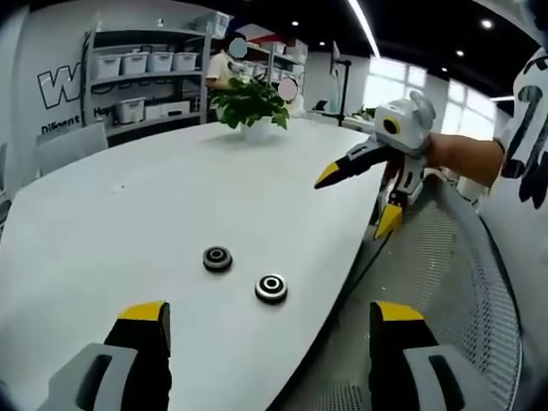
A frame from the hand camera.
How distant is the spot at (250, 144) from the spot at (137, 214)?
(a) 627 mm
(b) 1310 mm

a

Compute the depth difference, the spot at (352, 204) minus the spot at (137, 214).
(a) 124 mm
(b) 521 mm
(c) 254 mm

a

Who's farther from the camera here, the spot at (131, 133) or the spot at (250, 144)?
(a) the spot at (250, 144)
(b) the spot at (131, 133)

b

